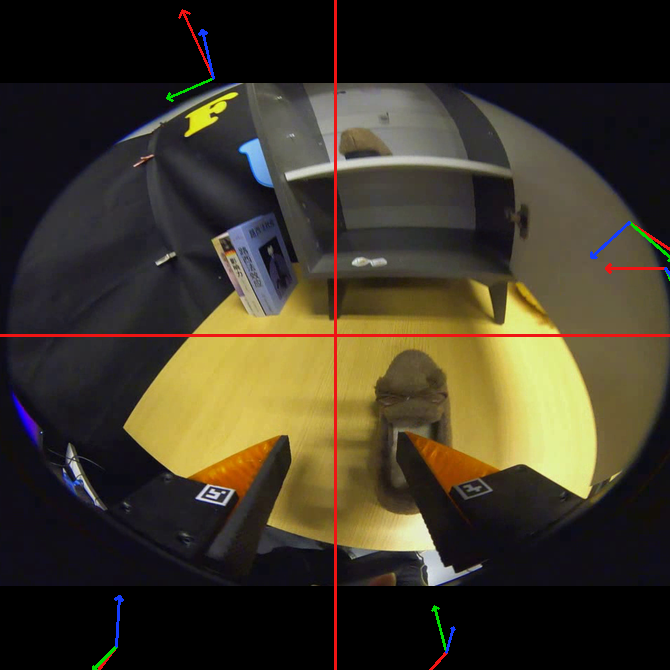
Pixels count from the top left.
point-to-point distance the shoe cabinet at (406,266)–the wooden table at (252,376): 33.4 centimetres
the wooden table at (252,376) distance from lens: 39.0 centimetres
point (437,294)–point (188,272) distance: 95.1 centimetres
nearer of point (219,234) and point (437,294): Point (437,294)
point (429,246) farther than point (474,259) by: 6.5 centimetres
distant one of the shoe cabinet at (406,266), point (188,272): Point (188,272)
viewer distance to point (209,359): 46.3 centimetres
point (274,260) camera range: 48.3 centimetres
